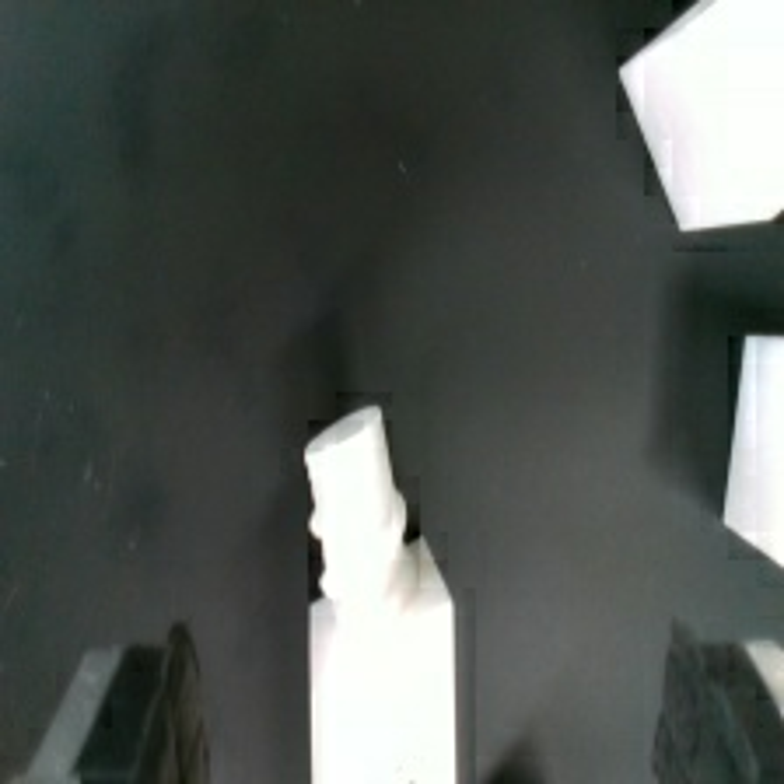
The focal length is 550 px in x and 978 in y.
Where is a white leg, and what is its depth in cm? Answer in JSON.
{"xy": [379, 596], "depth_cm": 13.7}
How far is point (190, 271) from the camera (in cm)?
15.1
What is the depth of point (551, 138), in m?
0.167
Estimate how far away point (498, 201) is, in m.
0.165
